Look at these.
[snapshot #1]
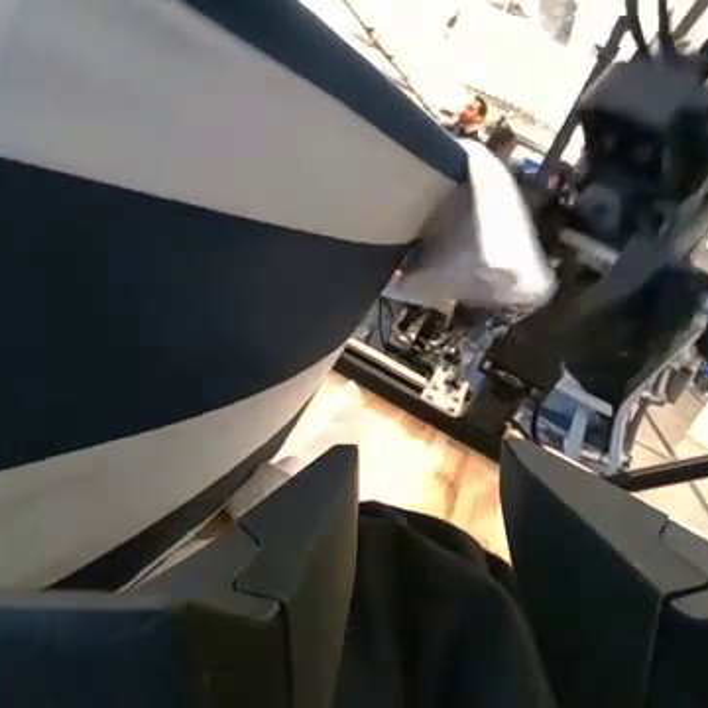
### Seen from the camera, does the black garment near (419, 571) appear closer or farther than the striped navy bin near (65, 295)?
farther

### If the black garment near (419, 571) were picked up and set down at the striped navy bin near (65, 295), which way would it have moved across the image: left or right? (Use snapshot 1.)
left

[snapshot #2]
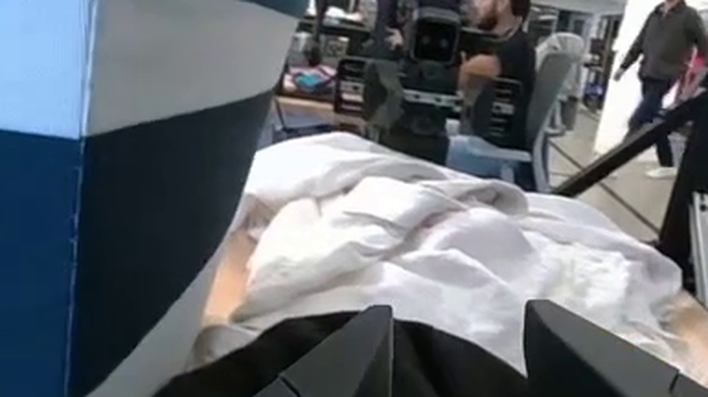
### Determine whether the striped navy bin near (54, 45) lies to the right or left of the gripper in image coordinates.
left

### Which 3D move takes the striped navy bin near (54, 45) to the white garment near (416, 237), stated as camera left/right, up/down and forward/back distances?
7.6 cm right, 4.7 cm down, 44.6 cm forward

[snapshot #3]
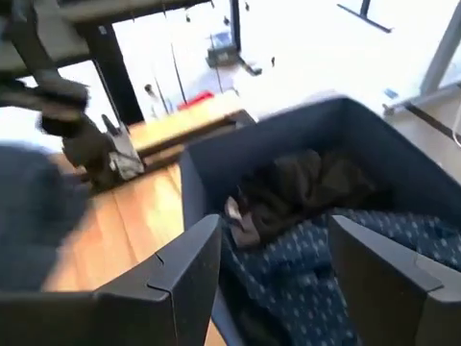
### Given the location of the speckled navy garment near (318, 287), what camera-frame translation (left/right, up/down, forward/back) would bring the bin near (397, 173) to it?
13.3 cm left, 11.0 cm down, 11.8 cm back

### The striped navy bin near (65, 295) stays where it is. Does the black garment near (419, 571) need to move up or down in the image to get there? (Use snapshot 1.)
up

